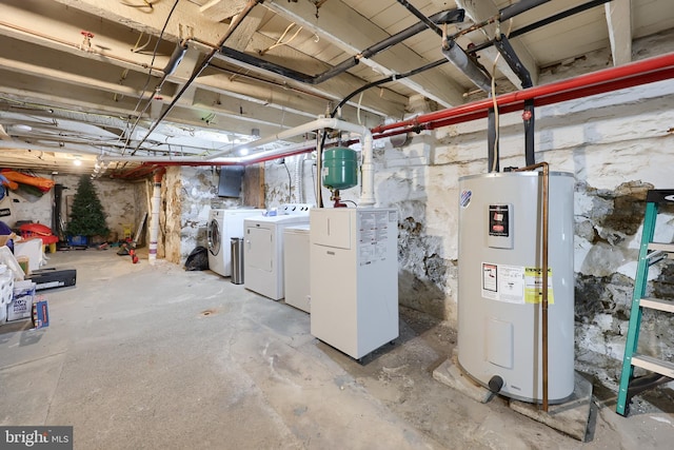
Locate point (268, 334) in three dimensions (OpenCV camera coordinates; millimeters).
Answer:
(-593, 941, 2365)

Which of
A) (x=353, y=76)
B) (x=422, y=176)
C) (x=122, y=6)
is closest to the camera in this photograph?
(x=122, y=6)

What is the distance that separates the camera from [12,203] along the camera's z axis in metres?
6.43

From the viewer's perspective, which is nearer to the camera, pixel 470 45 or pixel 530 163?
pixel 470 45

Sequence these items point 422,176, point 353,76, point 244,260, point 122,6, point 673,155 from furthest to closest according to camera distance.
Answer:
point 244,260 → point 422,176 → point 353,76 → point 673,155 → point 122,6

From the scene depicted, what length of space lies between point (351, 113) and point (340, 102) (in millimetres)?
848

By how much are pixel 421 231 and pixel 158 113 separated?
2.77m

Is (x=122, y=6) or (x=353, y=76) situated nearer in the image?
(x=122, y=6)

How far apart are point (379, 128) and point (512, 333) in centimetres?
184

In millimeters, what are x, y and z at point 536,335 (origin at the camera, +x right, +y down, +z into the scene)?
(1052, 583, 1451)

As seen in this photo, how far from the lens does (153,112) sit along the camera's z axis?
2.60 metres

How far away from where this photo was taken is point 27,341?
2.22 m

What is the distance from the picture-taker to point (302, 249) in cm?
281

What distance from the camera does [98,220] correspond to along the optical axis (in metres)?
7.27

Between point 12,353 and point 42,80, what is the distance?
208 cm

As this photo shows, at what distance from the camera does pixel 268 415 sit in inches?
57.7

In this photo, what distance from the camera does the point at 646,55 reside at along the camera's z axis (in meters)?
1.66

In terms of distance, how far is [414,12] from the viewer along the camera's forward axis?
1.06m

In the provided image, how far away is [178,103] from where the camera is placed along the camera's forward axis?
7.56 ft

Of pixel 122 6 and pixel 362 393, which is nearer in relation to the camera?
pixel 122 6

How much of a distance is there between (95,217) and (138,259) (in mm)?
3239

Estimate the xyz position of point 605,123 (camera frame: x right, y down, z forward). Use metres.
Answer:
(1.72, -0.65, 1.77)

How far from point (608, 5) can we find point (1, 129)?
513 centimetres
